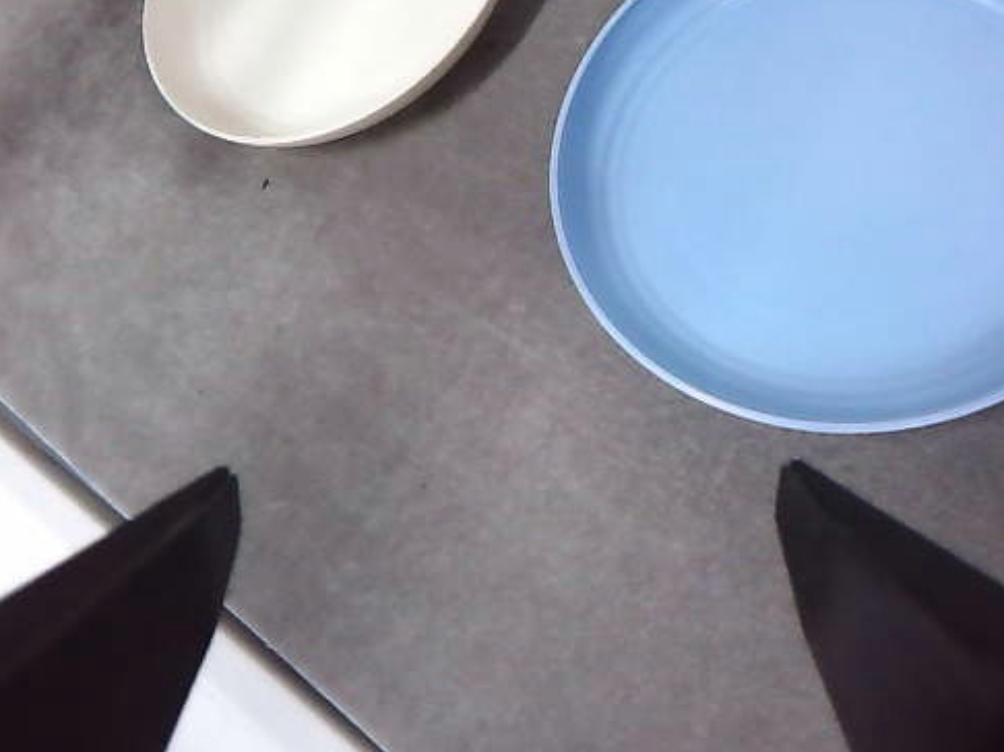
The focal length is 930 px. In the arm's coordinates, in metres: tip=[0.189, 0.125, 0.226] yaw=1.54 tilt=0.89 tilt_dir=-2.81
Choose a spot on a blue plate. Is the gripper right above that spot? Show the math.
Blue plate: pixel (852, 155)
Going straight down, the gripper lands at: (768, 626)
Error right in the image ≈ 0.048 m
Error up in the image ≈ 0.155 m
Image right, in the arm's axes = (cos(yaw), sin(yaw)) = (cos(1.54), sin(1.54)) = (0.031, 1.000)
Image up, in the arm's axes = (-sin(yaw), cos(yaw)) = (-1.000, 0.031)
Move = error right × image right + error up × image up = 0.048 × (0.031, 1.000) + 0.155 × (-1.000, 0.031) = (-0.154, 0.053) m
Goal = tip + move = (0.189, 0.125) + (-0.154, 0.053) = (0.035, 0.178) m
Length of the move = √((-0.154)² + 0.053²) = 0.163 m
Lined up (within 0.02 m)? 0.163 ≥ 0.02, so no
